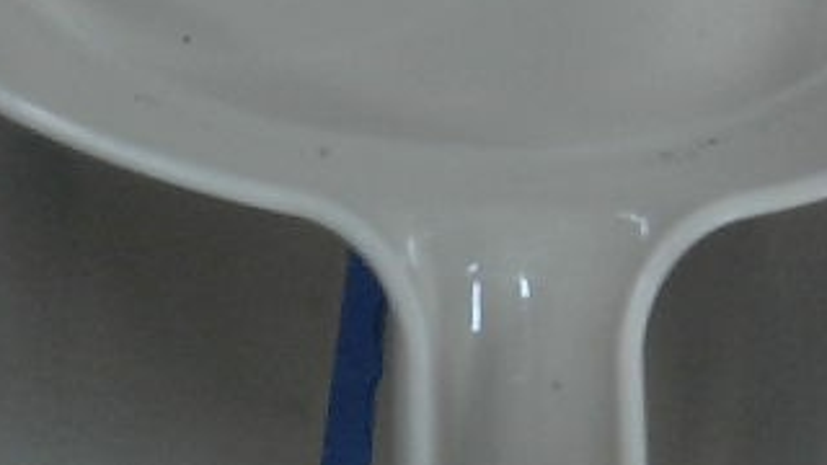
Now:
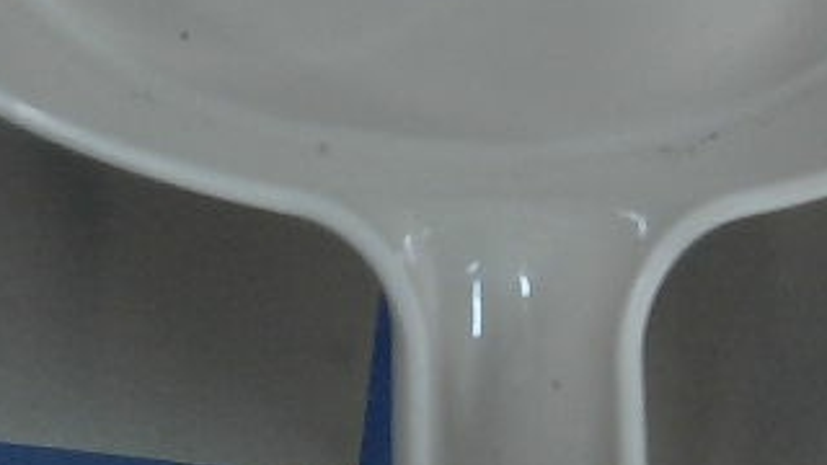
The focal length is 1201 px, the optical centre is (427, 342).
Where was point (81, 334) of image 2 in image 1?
[41, 386]
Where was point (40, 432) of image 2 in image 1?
out of view
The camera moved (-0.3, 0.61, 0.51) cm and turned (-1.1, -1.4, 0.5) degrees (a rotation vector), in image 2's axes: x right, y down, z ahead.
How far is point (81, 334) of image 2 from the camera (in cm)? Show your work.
In image 1: (41, 386)
Lens distortion: small
Without the rotation = (41, 386) rotated by (1.1, 1.4, -0.5) degrees = (74, 366)
Parallax in y = 366 - 334 = 32 px
Pixels from centre = 366 - 342 = 24 px
Depth = (focal length * move down - pixels from centre * move ahead) / parallax = (1201 * 0.61 - 24 * 0.51) / 32 = (732.61 - 12.24) / 32 = 720.37 / 32 = 22.5 cm
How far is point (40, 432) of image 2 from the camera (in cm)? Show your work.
In image 1: out of view, so can't triangulate
Depth by eye: about 23.2 cm
